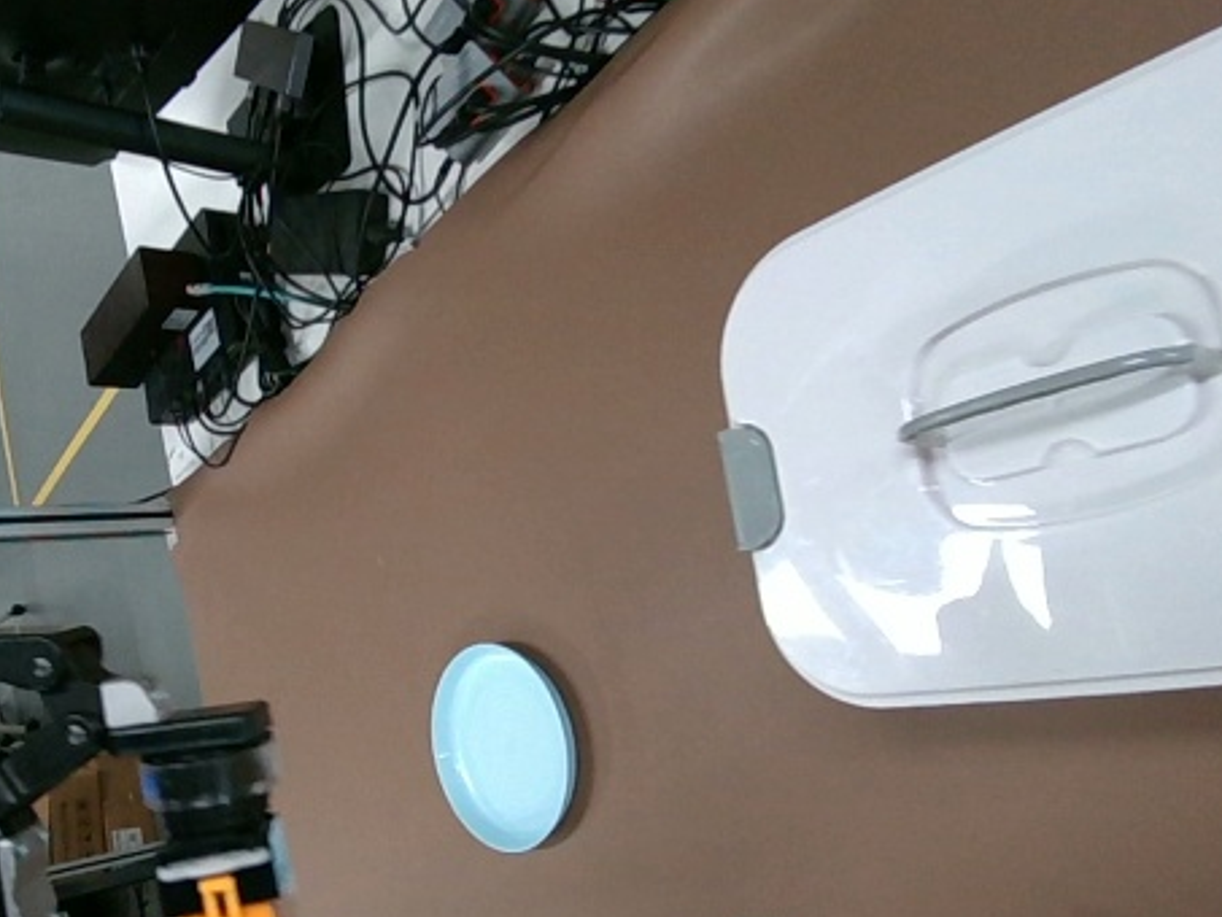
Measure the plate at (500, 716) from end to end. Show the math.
Actual size ~ 18.2 cm
Edge pixels: (504, 645), (504, 850)
Apparent size = 850 - 645 = 205 px
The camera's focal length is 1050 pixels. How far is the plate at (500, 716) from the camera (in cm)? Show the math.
Distance = focal length * actual size / apparent size = 1050 * 18.2 / 205 = 93.2 cm
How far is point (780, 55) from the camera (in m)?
0.69
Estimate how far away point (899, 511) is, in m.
0.48
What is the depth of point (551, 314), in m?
0.86
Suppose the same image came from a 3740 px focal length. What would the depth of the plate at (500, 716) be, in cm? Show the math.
Distance = focal length * actual size / apparent size = 3740 * 18.2 / 205 = 332.0 cm
